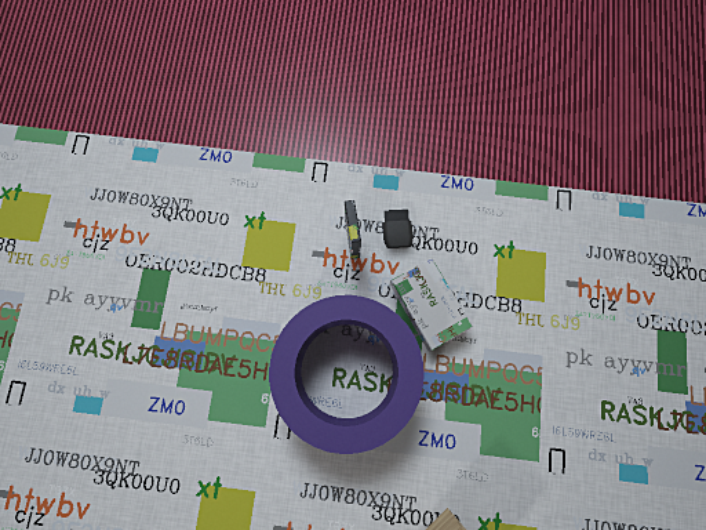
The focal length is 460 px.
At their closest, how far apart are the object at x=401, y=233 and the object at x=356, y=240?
0.023 metres.
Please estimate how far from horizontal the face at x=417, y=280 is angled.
0°.
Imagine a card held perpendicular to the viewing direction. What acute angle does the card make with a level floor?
12°.
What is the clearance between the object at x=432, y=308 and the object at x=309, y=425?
0.010 metres.
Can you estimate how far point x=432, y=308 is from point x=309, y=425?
0.132 metres.
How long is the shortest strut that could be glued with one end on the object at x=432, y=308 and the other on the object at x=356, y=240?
0.034 metres.
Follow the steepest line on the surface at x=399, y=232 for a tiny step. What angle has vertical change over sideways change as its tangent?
0°.
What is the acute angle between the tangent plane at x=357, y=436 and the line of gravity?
90°.
